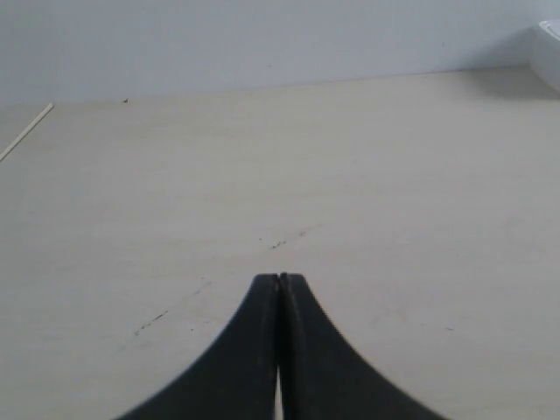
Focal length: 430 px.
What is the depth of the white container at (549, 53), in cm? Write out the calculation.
Physical size ≈ 8.4 cm
Edge pixels: (544, 21), (544, 81)
Size in pixels = 81 - 21 = 60 px
Depth = focal length * physical size / size in pixels = 430 * 8.4 / 60 = 60.2 cm
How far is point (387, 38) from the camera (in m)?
0.629
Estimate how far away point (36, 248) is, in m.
0.412
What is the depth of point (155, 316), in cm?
33.2
